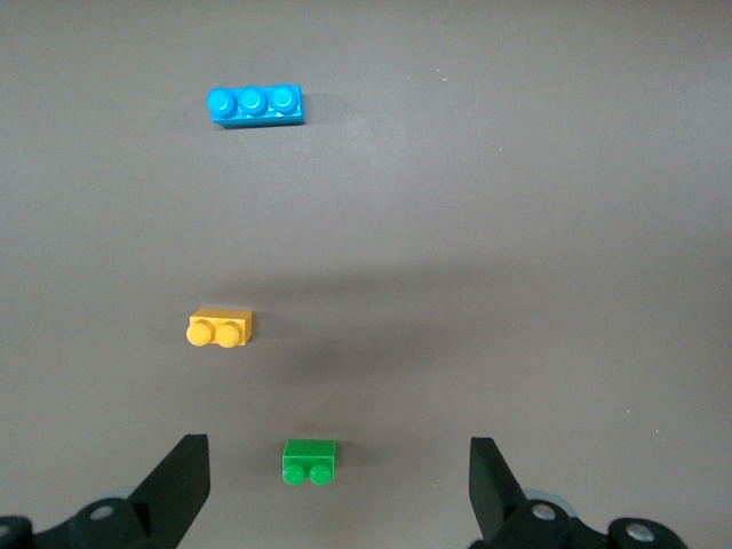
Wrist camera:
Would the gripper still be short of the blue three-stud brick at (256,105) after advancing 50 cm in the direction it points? No
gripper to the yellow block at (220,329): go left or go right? Left
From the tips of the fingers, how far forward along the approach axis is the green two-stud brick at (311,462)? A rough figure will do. About 36 cm
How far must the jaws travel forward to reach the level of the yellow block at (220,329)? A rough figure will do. About 32 cm
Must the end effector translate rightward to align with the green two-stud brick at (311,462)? No
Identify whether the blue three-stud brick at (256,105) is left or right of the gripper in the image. Left
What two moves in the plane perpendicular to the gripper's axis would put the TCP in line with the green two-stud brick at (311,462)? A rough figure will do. 6 cm to the left / 19 cm down
